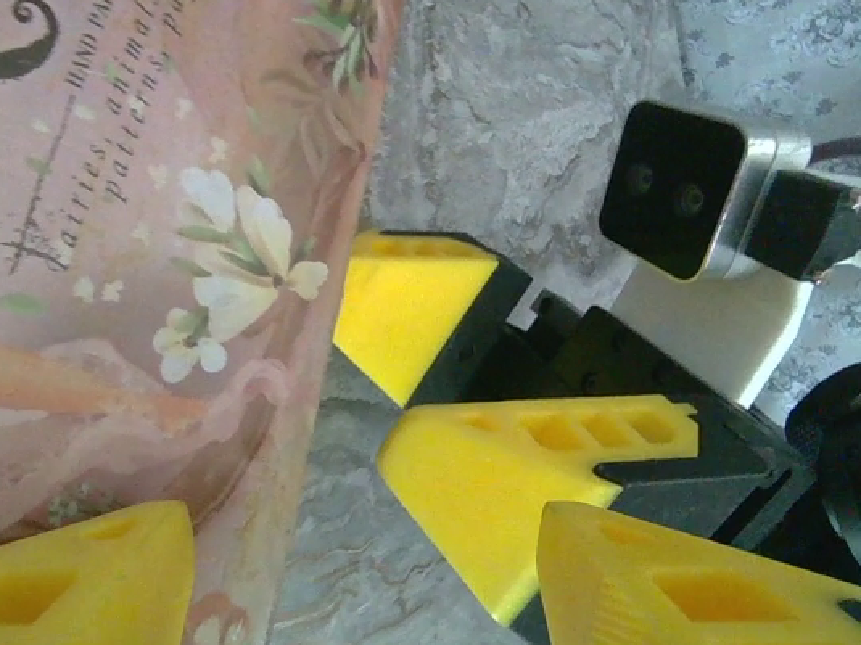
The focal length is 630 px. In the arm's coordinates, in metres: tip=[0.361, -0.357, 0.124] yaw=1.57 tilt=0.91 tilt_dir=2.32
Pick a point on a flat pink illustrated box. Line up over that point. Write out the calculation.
Flat pink illustrated box: pixel (74, 235)
Spot straight below the gripper: (265, 511)
Gap right in the image ≈ -0.037 m
Gap up in the image ≈ 0.043 m
Image right, in the arm's axes = (cos(yaw), sin(yaw)) = (cos(1.57), sin(1.57)) = (0.001, 1.000)
Image up, in the arm's axes = (-sin(yaw), cos(yaw)) = (-1.000, 0.001)
Move = gap right × image right + gap up × image up = -0.037 × (0.001, 1.000) + 0.043 × (-1.000, 0.001) = (-0.043, -0.037) m
Target = tip + move = (0.361, -0.357) + (-0.043, -0.037) = (0.318, -0.394) m
Distance to move = √((-0.043)² + (-0.037)²) = 0.057 m
Lined up before moving (within 0.02 m)? 0.057 ≥ 0.02, so no
